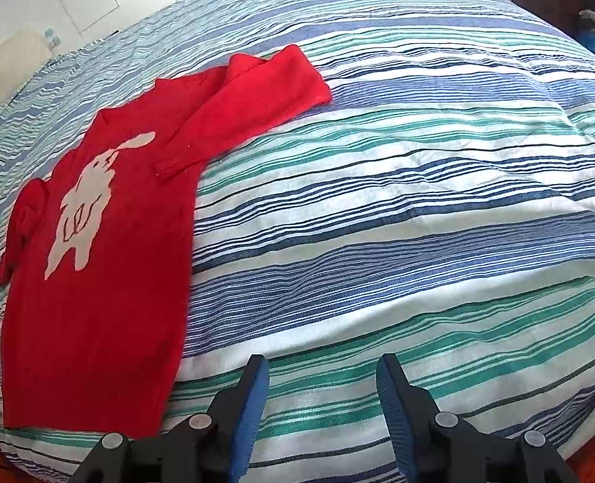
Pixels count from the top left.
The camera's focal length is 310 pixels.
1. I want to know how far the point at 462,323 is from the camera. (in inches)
5.4
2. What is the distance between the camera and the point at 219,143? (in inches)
11.2
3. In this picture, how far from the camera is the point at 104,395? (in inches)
7.1
